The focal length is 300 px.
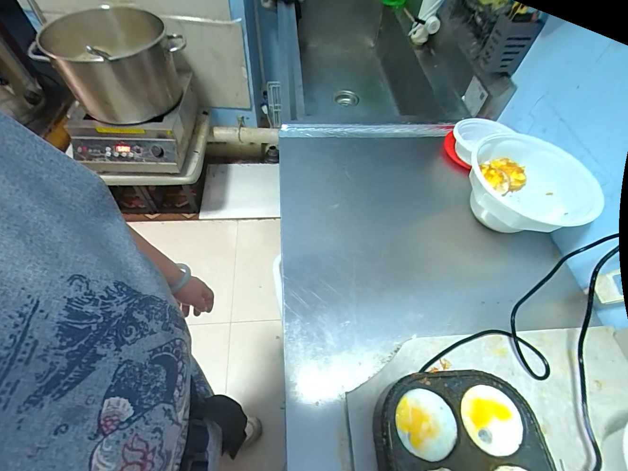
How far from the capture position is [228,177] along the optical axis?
5.626 ft

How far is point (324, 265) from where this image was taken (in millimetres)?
615

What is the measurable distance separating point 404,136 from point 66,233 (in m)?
0.79

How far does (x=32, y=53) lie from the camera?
3.326 feet

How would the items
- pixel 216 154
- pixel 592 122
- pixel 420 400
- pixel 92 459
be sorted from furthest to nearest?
1. pixel 216 154
2. pixel 592 122
3. pixel 420 400
4. pixel 92 459

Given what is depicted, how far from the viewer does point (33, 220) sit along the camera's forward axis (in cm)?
17.3

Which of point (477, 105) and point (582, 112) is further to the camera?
point (477, 105)

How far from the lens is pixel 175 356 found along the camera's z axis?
221 millimetres

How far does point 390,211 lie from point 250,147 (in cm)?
127.2

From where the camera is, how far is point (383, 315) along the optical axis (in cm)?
55.9

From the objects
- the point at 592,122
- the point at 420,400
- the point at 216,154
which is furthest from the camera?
the point at 216,154

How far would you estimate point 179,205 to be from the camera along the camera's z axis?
1588 millimetres

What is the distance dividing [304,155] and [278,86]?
932 mm

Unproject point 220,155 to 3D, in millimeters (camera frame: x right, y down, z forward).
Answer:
(-577, -495, 1873)

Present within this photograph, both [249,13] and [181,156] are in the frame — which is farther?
[249,13]

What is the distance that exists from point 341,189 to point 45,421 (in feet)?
2.08

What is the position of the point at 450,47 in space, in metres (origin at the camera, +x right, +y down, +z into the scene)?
(0.403, -0.556, 0.897)

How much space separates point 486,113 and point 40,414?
98.5 centimetres

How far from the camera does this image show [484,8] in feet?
2.35

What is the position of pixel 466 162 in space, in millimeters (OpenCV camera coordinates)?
(386, -184, 769)

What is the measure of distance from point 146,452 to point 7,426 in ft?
0.24

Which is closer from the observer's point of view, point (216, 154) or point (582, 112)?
point (582, 112)

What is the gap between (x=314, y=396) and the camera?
1.566ft
